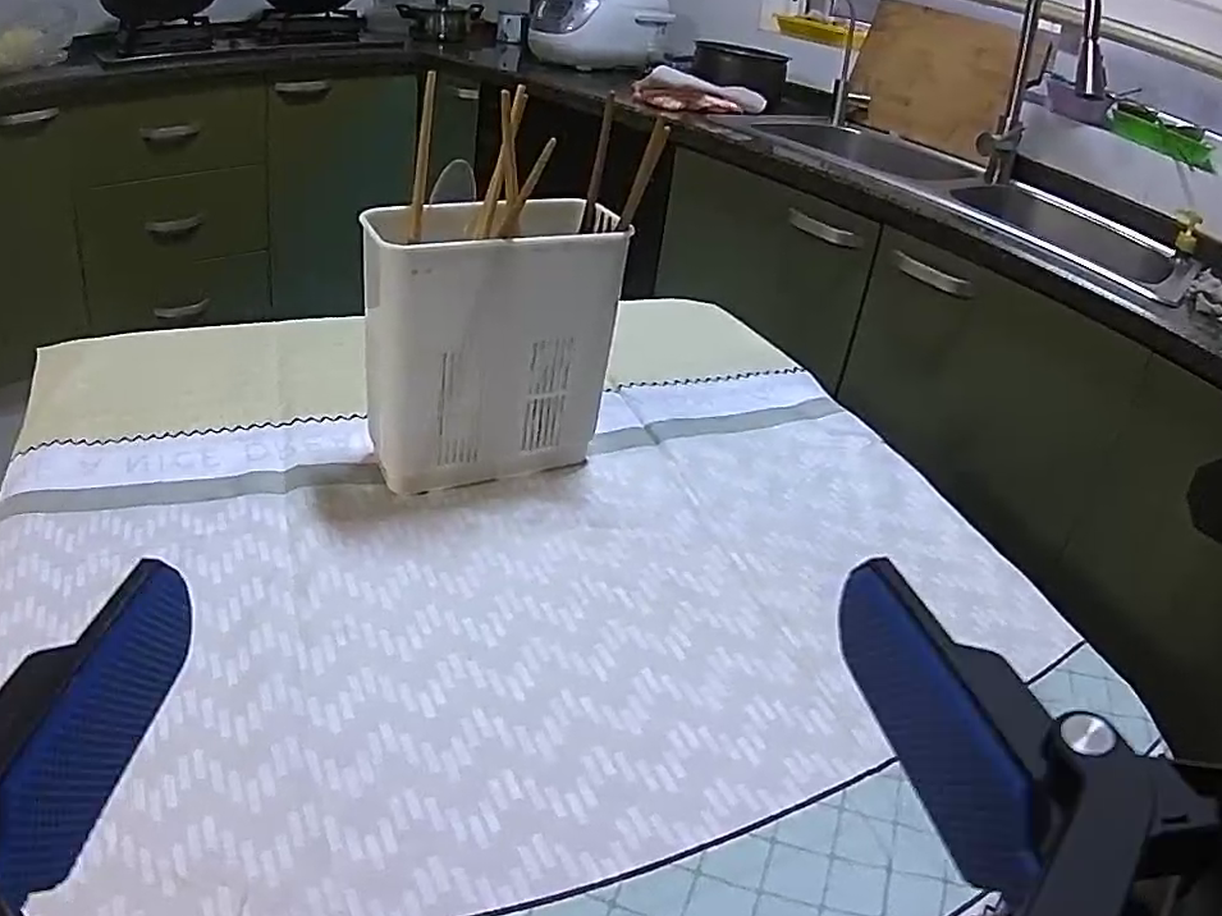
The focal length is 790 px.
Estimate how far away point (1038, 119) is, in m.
1.182
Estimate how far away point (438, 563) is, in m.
0.407
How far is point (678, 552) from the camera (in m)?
0.426
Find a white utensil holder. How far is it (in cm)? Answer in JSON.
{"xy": [489, 343], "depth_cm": 42.2}
